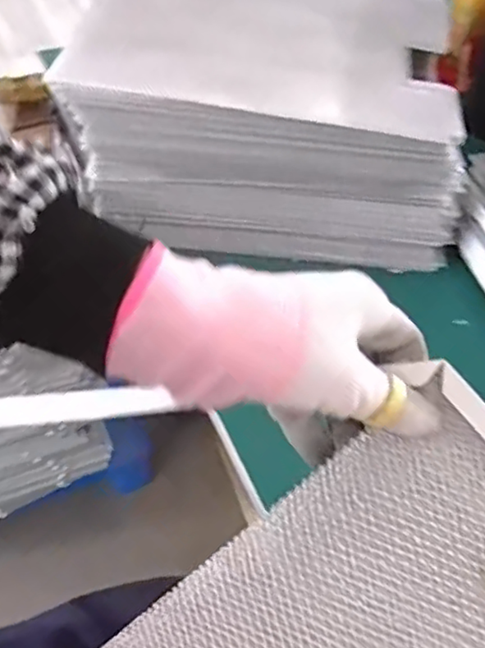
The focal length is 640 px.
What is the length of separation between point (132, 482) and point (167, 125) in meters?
0.836

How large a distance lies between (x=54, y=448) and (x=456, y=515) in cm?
73.1

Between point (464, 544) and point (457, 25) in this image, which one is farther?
point (457, 25)

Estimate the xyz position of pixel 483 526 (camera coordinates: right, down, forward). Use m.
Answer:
(0.111, 0.093, 0.290)

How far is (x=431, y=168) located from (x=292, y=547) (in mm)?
388

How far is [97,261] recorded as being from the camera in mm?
254

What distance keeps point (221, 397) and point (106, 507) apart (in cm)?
106.2

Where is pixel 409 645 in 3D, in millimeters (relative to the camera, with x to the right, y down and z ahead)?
(78, 151, 294)

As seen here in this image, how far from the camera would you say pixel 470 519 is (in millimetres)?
292

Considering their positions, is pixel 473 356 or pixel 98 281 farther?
pixel 473 356

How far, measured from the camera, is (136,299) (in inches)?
9.10

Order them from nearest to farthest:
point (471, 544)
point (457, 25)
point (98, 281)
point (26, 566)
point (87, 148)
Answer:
point (98, 281), point (471, 544), point (87, 148), point (457, 25), point (26, 566)

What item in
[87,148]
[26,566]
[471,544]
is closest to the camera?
[471,544]

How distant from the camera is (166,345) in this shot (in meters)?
0.237

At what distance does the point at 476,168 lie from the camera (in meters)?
0.700

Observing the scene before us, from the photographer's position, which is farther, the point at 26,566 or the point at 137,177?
the point at 26,566

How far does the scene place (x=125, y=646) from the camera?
0.335 m

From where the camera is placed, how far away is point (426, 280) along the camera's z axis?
0.643m

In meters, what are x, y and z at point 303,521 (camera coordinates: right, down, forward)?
(0.029, 0.096, 0.307)

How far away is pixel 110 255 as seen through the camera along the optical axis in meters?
0.254

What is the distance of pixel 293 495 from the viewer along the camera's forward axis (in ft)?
1.009

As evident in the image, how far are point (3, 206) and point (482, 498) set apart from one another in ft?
0.778
